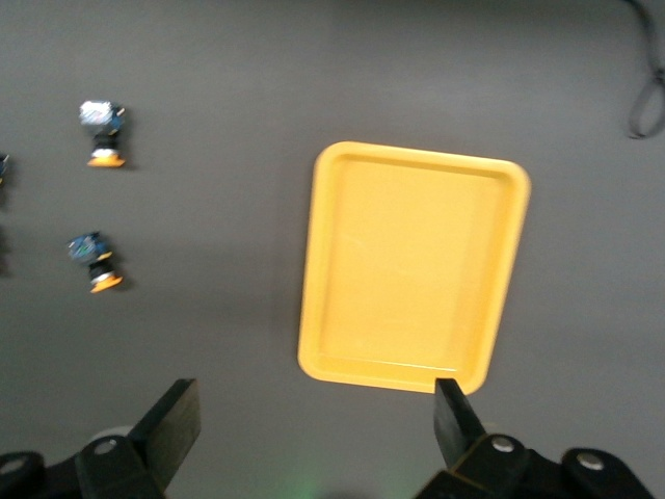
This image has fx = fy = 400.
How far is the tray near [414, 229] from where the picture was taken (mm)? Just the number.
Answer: 541
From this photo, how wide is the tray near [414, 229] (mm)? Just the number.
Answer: 266
